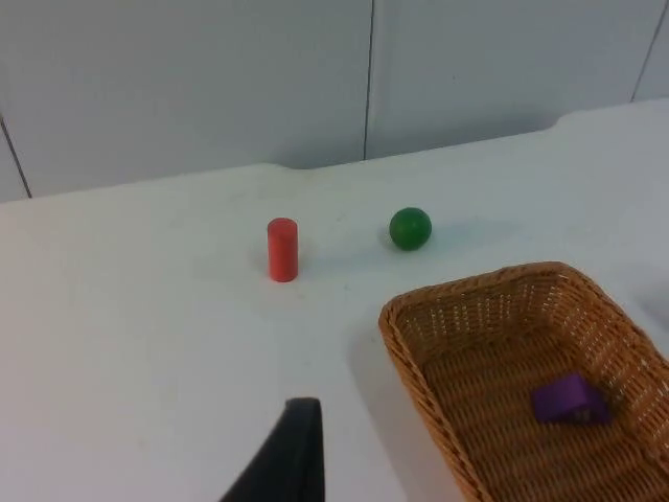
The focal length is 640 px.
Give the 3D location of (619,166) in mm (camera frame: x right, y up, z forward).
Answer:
(356, 121, 820)

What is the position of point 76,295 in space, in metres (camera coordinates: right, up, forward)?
(-0.257, -0.032, 0.635)

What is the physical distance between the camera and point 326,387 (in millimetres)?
553

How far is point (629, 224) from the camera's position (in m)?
0.73

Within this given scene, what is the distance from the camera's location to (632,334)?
51.7 cm

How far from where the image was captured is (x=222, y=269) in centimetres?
66.6

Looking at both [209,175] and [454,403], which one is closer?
[454,403]

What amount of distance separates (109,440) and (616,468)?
393 mm

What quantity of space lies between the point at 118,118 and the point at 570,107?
0.61 meters

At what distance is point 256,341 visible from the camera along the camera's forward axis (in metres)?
0.59

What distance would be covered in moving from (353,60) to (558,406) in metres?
0.46

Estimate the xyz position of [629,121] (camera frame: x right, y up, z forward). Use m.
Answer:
(0.408, 0.197, 0.907)

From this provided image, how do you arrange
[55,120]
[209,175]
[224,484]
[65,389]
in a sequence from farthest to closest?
[209,175] → [55,120] → [65,389] → [224,484]

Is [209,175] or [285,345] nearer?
[285,345]

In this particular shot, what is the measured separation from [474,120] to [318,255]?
1.112ft

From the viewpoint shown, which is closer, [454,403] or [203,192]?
[454,403]

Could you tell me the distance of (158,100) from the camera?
28.56 inches

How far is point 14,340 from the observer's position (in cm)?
59.1

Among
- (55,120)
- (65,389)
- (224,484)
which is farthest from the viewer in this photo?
(55,120)

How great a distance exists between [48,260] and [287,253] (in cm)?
25.6

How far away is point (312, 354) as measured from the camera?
581 mm

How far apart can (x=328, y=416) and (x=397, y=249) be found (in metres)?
0.23

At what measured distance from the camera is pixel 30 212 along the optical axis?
28.94 inches
